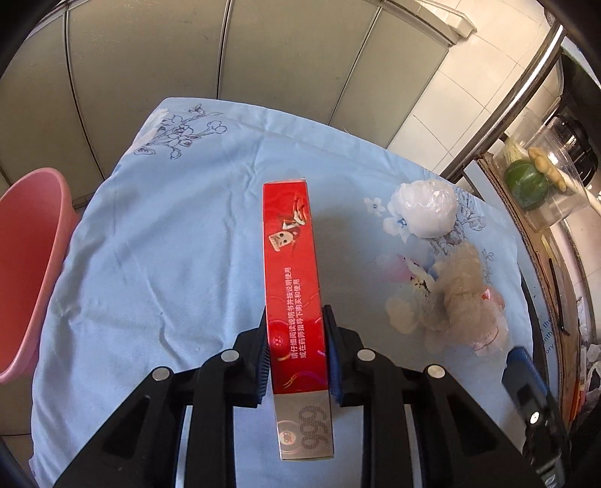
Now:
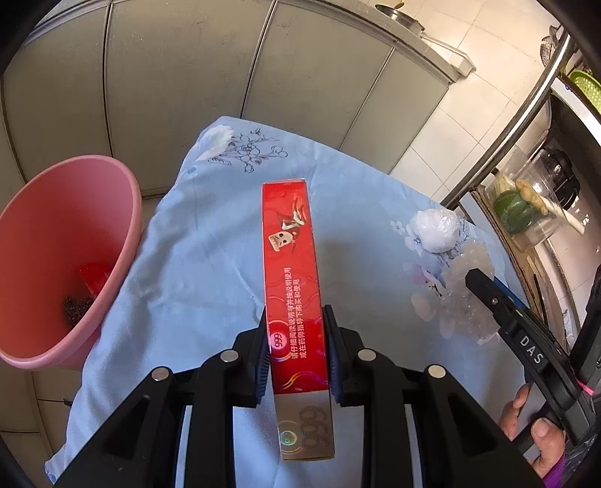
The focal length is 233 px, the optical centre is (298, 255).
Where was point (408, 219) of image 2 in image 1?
[389, 195]
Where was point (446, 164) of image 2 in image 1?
[450, 131]
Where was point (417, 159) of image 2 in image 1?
[420, 127]
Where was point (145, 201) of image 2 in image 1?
hidden
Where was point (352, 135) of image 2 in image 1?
[344, 103]
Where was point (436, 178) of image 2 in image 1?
[441, 147]
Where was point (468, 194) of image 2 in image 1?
[474, 163]
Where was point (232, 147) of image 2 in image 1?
[161, 132]
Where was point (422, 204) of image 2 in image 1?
[413, 175]
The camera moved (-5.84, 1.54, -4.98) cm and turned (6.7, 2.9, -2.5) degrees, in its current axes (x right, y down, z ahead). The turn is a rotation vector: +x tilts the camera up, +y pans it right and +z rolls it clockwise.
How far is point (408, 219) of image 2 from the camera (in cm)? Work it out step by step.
In image 1: (389, 195)
Lens distortion: too large to triangulate
Estimated depth ~ 28.1 cm
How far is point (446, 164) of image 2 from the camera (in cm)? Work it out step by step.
In image 1: (450, 131)
Lens distortion: too large to triangulate
Estimated depth ~ 78.8 cm
